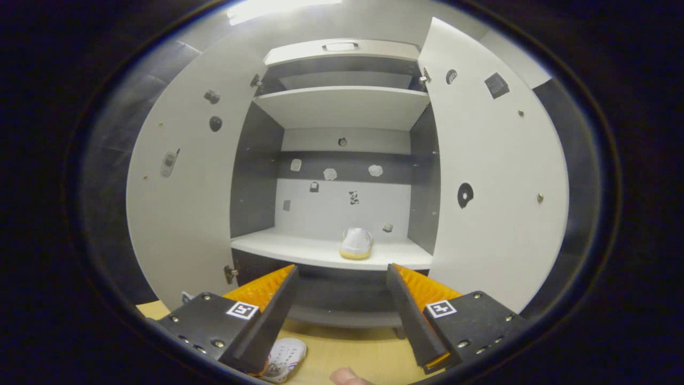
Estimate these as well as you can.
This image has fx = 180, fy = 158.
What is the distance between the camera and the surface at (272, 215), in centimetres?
58.7 cm
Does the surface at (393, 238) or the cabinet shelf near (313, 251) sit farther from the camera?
The surface at (393, 238)
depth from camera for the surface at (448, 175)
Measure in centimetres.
26.3 cm
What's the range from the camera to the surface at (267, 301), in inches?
3.1 in
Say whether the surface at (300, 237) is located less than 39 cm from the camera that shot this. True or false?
False
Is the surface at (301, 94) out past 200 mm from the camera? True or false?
True
